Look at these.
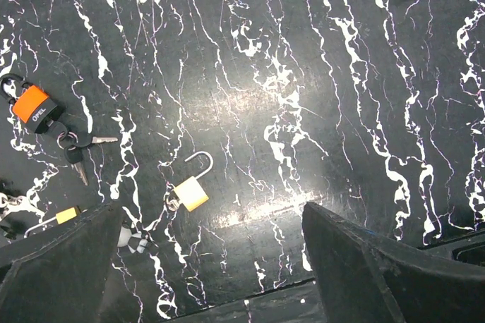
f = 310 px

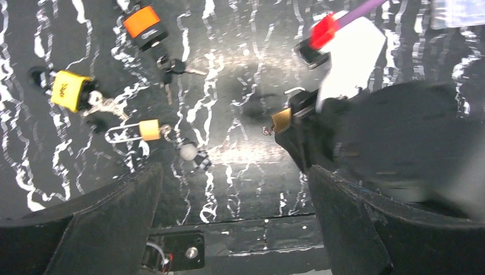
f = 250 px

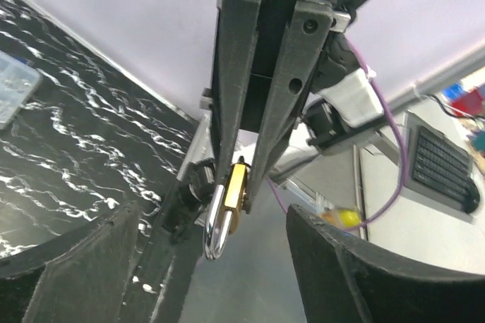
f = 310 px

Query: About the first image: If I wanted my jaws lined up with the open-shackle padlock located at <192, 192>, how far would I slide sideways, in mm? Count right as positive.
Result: -27
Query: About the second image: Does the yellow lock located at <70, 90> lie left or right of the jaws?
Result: left
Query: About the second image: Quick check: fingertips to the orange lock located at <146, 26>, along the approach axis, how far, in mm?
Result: 251
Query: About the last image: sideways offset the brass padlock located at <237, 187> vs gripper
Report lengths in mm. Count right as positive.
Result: 15
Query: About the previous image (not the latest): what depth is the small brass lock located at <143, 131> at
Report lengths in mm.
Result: 368
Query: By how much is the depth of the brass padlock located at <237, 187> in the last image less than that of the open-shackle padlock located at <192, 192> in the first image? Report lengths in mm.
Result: 210
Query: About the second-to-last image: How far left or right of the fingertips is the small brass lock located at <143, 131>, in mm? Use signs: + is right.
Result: -139
